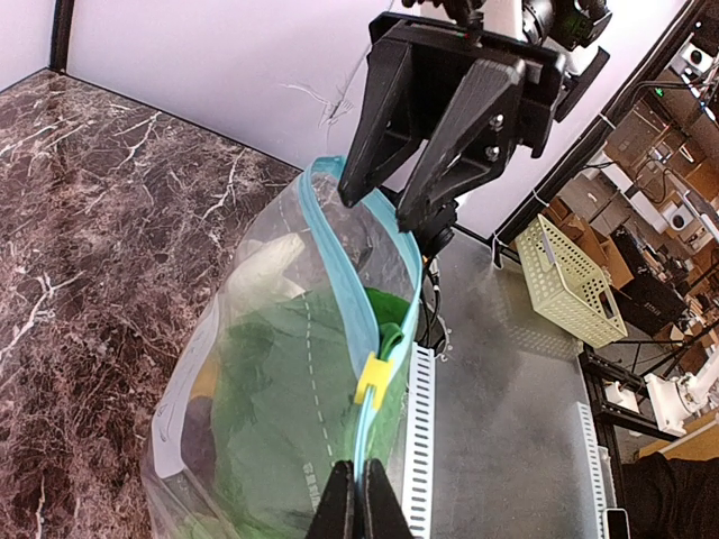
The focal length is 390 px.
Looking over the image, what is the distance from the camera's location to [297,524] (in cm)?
9.7

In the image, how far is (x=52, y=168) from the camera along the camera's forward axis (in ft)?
1.319

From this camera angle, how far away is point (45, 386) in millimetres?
262

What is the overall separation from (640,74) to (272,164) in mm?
660

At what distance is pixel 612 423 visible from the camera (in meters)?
0.595

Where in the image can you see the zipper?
(337, 258)

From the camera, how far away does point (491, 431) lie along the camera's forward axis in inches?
18.14

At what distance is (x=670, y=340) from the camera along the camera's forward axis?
2.842 m

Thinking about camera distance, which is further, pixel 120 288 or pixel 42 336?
pixel 120 288

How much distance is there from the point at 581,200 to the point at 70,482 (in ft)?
14.753

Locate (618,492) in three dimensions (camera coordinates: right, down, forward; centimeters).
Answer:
(47.6, 39.2, 48.8)

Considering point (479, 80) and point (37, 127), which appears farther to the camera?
point (37, 127)

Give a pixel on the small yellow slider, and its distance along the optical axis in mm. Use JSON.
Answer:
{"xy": [374, 377], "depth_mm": 103}

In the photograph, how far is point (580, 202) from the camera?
3594 mm

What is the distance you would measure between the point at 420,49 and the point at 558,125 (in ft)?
1.861

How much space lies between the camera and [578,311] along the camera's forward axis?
25.50 inches

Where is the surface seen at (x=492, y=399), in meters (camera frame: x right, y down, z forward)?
(0.202, 0.181, 0.501)

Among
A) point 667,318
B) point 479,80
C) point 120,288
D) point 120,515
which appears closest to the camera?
point 479,80

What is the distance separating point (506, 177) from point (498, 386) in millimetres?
389
